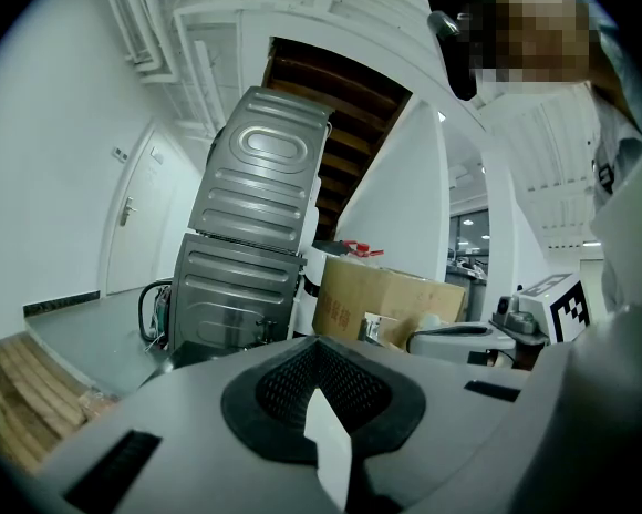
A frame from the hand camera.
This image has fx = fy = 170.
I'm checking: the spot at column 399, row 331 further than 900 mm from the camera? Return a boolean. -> False
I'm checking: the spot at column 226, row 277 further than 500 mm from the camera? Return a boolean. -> True
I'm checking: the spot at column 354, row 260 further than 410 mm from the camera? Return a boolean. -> True
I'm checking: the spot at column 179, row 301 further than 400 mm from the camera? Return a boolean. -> True
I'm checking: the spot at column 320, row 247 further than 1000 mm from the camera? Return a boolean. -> True
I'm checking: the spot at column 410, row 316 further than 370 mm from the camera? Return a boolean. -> True
